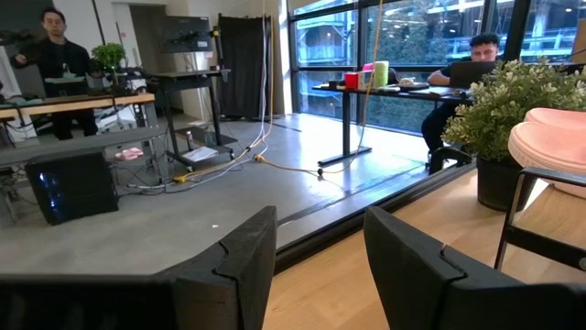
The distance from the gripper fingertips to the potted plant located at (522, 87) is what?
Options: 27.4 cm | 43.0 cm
43.0 cm
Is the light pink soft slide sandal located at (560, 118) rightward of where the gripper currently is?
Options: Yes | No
Yes
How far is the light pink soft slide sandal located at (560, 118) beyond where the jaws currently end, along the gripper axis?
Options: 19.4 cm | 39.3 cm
19.4 cm
